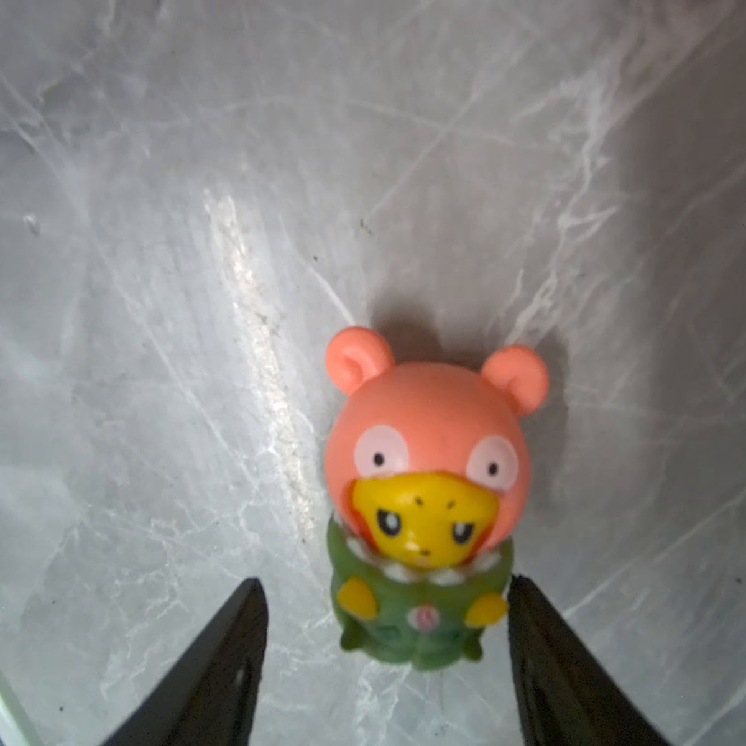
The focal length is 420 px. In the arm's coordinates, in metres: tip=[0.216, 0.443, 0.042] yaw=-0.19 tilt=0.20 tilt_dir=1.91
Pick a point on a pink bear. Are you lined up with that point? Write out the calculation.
Pink bear: pixel (426, 452)
Going straight down, the gripper lands at: (381, 600)
Gap right in the picture ≈ 0.009 m
Gap up in the picture ≈ 0.039 m
Picture right, in the arm's axes = (cos(yaw), sin(yaw)) = (cos(-0.19), sin(-0.19)) = (0.982, -0.189)
Picture up, in the arm's axes = (-sin(yaw), cos(yaw)) = (0.189, 0.982)
Move = gap right · picture right + gap up · picture up = 0.009 · (0.982, -0.189) + 0.039 · (0.189, 0.982) = (0.016, 0.037) m
Goal = tip + move = (0.216, 0.443) + (0.016, 0.037) = (0.232, 0.480) m
Length of the move = √(0.016² + 0.037²) = 0.040 m
Lined up (within 0.02 m)? 0.040 ≥ 0.02, so no
